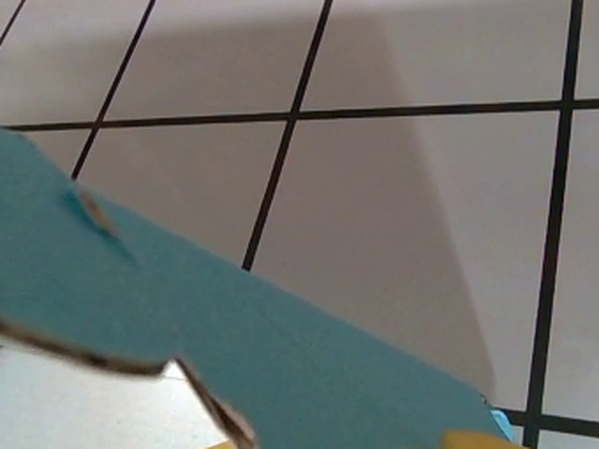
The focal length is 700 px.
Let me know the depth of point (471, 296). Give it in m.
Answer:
Depth: 0.200 metres.
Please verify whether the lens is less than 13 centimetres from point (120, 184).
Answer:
no
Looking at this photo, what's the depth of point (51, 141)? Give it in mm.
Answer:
Its depth is about 321 millimetres.
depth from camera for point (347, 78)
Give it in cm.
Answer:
Close to 26.2 centimetres.
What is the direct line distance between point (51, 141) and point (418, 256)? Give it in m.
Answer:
Roughly 0.189 metres in a straight line.
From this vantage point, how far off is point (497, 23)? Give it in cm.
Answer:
Estimated at 24.4 centimetres.
